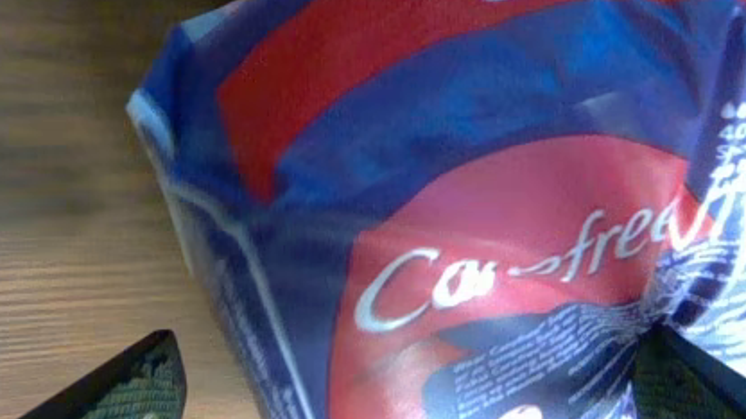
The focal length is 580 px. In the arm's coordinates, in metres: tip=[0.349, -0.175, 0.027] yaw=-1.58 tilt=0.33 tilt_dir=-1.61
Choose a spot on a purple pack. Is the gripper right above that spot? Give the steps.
Purple pack: at (572, 128)
Spot straight below the gripper: (406, 358)
Error right in the image ≈ 0.017 m
Error up in the image ≈ 0.044 m
Image right, in the arm's axes = (cos(yaw), sin(yaw)) = (cos(-1.58), sin(-1.58)) = (-0.009, -1.000)
Image up, in the arm's axes = (-sin(yaw), cos(yaw)) = (1.000, -0.009)
Move = error right * image right + error up * image up = 0.017 * (-0.009, -1.000) + 0.044 * (1.000, -0.009) = (0.044, -0.017) m
Target = tip + move = (0.349, -0.175) + (0.044, -0.017) = (0.393, -0.192) m
Length of the move = sqrt(0.044^2 + (-0.017)^2) = 0.047 m
Lined up (within 0.02 m)? 0.047 >= 0.02, so no
